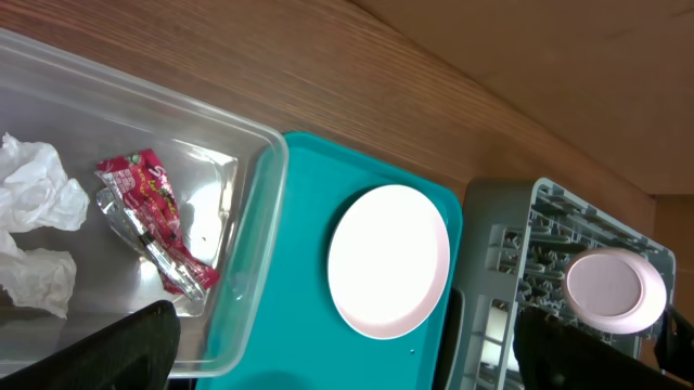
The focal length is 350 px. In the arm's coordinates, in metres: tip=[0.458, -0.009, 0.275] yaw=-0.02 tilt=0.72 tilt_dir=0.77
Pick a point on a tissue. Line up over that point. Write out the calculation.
Tissue: at (45, 199)
Where the gripper would land: (192, 238)
Error right in the picture ≈ -0.107 m
Error up in the picture ≈ 0.035 m
Picture right, in the arm's axes = (cos(yaw), sin(yaw)) = (cos(-0.02), sin(-0.02)) = (1.000, -0.020)
Picture up, in the arm's axes = (-sin(yaw), cos(yaw)) = (0.020, 1.000)
Move = error right × picture right + error up × picture up = -0.107 × (1.000, -0.020) + 0.035 × (0.020, 1.000) = (-0.106, 0.037) m
Goal = tip + move = (0.458, -0.009) + (-0.106, 0.037) = (0.352, 0.028) m
Length of the move = √((-0.106)² + 0.037²) = 0.112 m
Already lined up (within 0.02 m)? 0.112 ≥ 0.02, so no
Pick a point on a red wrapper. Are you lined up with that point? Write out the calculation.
Red wrapper: at (133, 172)
Where the gripper would land: (192, 238)
Error right in the picture ≈ -0.049 m
Error up in the picture ≈ 0.057 m
Picture right, in the arm's axes = (cos(yaw), sin(yaw)) = (cos(-0.02), sin(-0.02)) = (1.000, -0.020)
Picture up, in the arm's axes = (-sin(yaw), cos(yaw)) = (0.020, 1.000)
Move = error right × picture right + error up × picture up = -0.049 × (1.000, -0.020) + 0.057 × (0.020, 1.000) = (-0.048, 0.058) m
Goal = tip + move = (0.458, -0.009) + (-0.048, 0.058) = (0.410, 0.049) m
Length of the move = √((-0.048)² + 0.058²) = 0.075 m
Lined up (within 0.02 m)? 0.075 ≥ 0.02, so no
